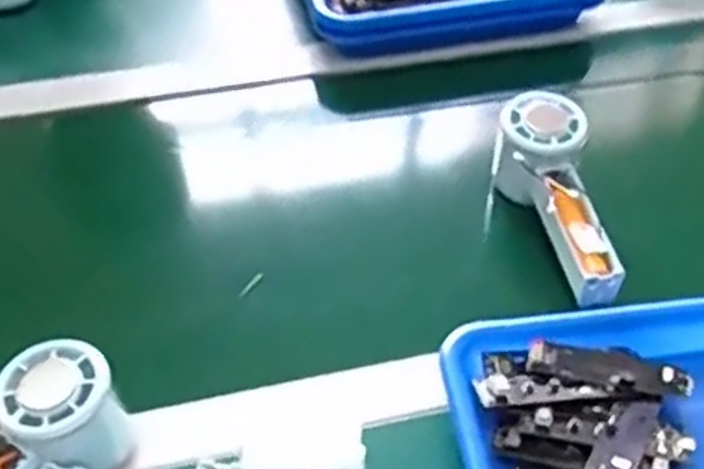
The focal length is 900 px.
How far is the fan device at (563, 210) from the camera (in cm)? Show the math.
Edge pixels: (530, 90), (584, 308)
Real size ≈ 15.1 cm
Size in the image = √((584 − 530)² + (308 − 90)²) = 225 px
Distance from the camera = focal length × real size ÷ size in the image = 900 × 15.1 ÷ 225 = 60.4 cm
